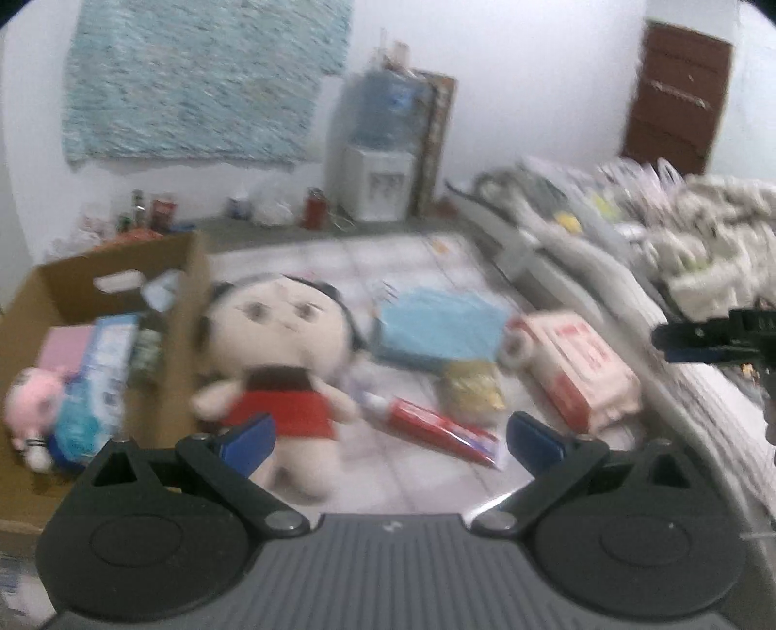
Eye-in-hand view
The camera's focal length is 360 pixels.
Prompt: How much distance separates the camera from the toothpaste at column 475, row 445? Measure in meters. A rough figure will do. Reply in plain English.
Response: Looking through the camera, the toothpaste at column 475, row 445 is about 0.34 meters away.

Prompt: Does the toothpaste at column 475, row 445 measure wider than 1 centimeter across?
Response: yes

